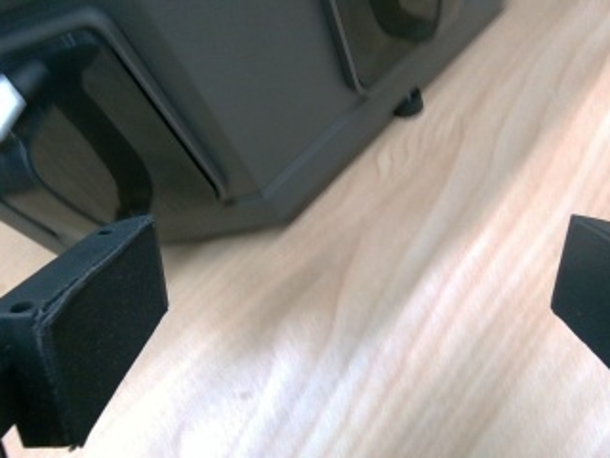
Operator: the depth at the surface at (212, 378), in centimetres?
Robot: Around 15.1 cm.
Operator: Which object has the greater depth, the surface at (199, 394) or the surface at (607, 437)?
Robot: The surface at (199, 394) sits farther back.
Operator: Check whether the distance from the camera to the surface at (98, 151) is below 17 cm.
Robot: yes
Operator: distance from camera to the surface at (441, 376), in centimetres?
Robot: Somewhere near 12.8 cm.
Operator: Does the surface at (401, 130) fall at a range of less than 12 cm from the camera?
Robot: no
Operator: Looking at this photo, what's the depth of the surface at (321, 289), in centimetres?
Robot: Depth: 15.9 cm.
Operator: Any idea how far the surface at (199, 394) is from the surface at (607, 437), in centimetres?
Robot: They're about 12.6 cm apart.
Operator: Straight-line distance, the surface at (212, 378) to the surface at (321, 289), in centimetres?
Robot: About 5.1 cm, straight-line.
